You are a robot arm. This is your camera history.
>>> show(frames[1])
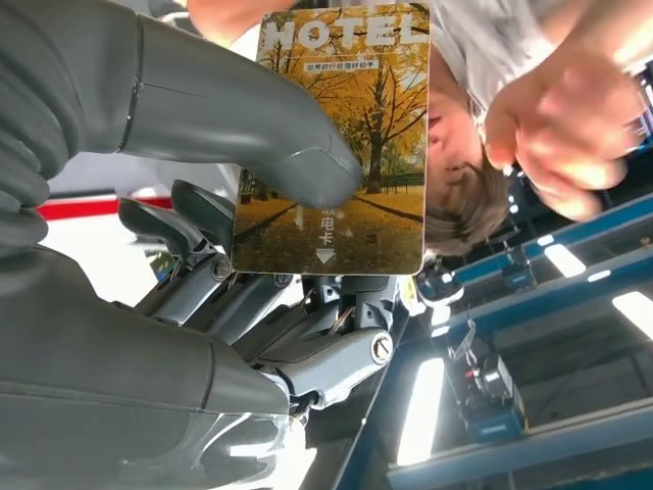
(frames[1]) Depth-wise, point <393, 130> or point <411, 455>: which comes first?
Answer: point <393, 130>
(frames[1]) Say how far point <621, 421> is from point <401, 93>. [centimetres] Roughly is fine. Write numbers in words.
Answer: two hundred forty-five centimetres
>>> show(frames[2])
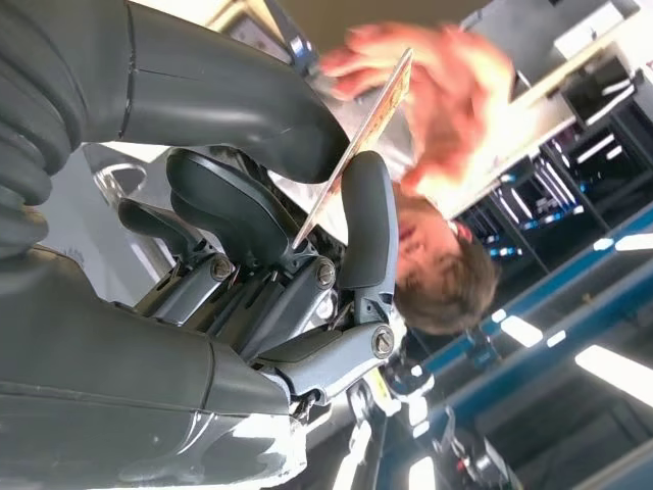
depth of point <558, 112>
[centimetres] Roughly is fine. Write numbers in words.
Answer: two hundred sixty-eight centimetres
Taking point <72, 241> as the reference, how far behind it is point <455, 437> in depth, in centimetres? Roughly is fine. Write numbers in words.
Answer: sixty-seven centimetres
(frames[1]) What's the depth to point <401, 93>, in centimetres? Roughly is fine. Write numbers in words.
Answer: twelve centimetres
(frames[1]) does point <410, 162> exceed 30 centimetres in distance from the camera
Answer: no
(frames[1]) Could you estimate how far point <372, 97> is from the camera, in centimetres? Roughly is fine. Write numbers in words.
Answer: twelve centimetres
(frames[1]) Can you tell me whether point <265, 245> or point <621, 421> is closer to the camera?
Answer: point <265, 245>
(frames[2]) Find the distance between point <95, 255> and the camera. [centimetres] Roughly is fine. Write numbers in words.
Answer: one hundred forty-four centimetres
